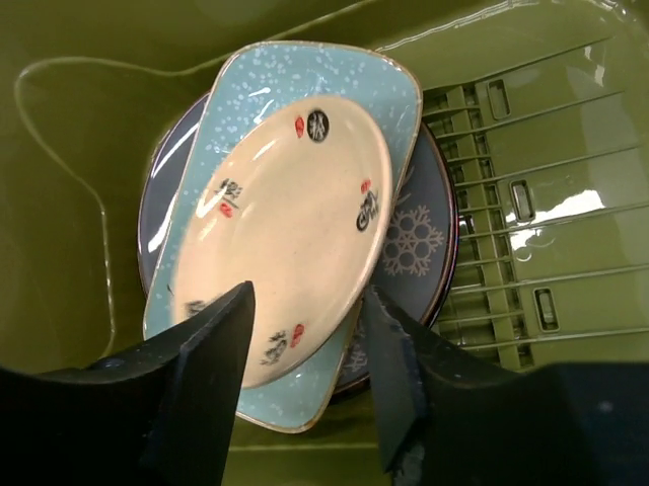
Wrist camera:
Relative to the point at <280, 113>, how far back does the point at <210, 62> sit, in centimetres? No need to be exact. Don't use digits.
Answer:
four centimetres
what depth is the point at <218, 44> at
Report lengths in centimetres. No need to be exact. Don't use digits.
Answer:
twenty-five centimetres
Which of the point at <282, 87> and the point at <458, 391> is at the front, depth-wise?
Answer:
the point at <458, 391>
